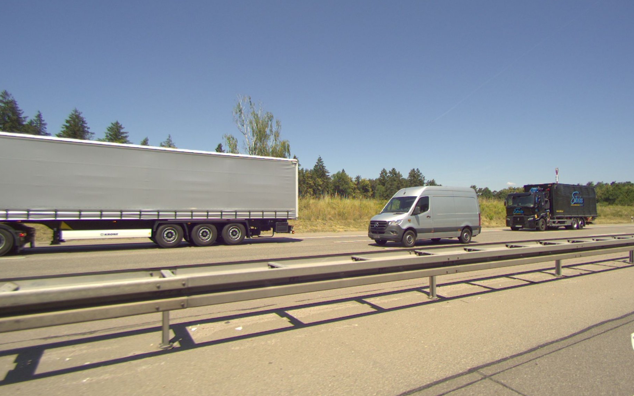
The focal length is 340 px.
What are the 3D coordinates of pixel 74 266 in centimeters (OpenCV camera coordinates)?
(-608, 164, 857)

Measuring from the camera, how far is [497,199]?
697 inches

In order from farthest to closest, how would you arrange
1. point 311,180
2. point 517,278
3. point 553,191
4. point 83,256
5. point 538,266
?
point 553,191 → point 311,180 → point 83,256 → point 538,266 → point 517,278

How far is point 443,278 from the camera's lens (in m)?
6.76

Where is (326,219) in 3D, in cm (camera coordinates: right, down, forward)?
(75, 170, 2854)

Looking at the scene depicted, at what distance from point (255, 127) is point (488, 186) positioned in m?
36.5

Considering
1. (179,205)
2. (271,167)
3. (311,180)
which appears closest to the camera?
(179,205)

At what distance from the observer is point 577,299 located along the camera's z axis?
5.35 metres

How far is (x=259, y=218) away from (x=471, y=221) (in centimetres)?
1009

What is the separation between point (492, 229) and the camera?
17.3 m

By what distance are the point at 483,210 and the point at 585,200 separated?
2444 centimetres

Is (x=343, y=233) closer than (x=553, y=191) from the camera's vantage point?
Yes

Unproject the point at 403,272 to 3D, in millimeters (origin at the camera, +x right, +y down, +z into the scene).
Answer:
(1189, 979, 4718)

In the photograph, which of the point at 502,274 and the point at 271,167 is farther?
the point at 271,167

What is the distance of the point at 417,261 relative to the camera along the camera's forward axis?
5017mm

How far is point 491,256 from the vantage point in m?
5.87

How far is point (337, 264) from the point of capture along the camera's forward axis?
417cm

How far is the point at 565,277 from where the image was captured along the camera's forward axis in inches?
279

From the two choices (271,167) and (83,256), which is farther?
(271,167)

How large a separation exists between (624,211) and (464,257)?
2985 inches

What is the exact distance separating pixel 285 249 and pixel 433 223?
694 centimetres

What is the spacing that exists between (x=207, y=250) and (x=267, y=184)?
5.18m

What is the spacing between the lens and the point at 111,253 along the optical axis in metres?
11.3
